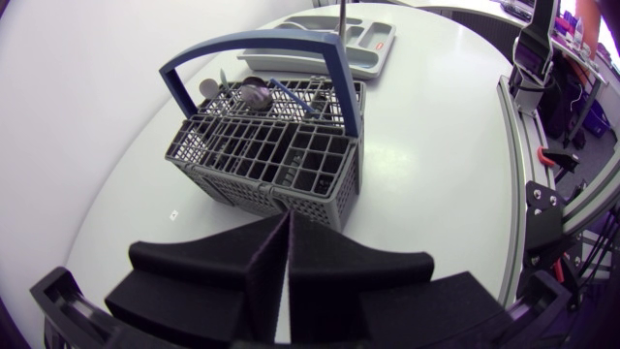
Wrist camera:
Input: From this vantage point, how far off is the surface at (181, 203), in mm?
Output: 345mm
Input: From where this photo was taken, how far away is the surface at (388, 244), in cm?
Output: 23.4cm
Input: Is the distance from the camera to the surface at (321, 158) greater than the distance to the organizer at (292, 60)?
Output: no
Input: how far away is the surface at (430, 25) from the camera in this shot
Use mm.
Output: 542mm
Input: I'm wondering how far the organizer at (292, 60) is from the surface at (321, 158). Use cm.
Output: 33.6cm
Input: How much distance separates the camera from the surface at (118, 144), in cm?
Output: 49.7cm
